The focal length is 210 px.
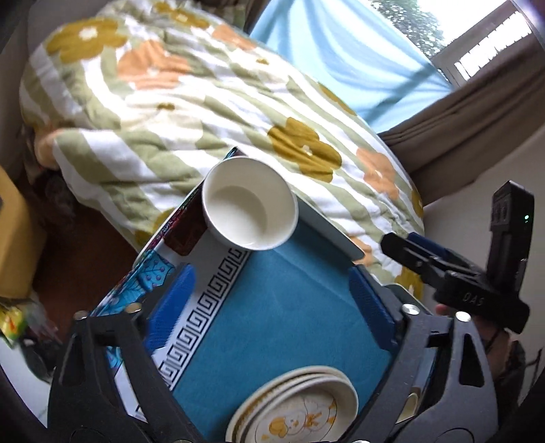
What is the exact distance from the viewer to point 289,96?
740 millimetres

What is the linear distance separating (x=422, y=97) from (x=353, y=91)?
0.460m

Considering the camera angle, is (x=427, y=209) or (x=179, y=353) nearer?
(x=179, y=353)

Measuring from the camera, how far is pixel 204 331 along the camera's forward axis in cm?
19.5

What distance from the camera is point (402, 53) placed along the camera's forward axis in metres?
0.764

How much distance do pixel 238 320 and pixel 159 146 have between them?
388 millimetres

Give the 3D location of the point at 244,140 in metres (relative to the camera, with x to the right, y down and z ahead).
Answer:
(-0.077, -0.189, 0.544)

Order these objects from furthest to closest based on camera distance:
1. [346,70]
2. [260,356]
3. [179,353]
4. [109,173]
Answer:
[346,70] > [109,173] > [260,356] > [179,353]

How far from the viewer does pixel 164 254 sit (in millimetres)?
206

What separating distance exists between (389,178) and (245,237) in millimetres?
862

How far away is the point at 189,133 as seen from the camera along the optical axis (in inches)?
17.94

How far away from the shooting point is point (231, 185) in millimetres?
264

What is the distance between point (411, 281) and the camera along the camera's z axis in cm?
70.4

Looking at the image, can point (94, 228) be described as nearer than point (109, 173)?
No

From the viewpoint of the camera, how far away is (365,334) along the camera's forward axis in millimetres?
298

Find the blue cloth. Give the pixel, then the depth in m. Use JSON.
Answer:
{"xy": [272, 306], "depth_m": 0.244}

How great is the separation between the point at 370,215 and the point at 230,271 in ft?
2.010

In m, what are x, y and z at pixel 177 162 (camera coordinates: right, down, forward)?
(-0.209, -0.105, 0.422)
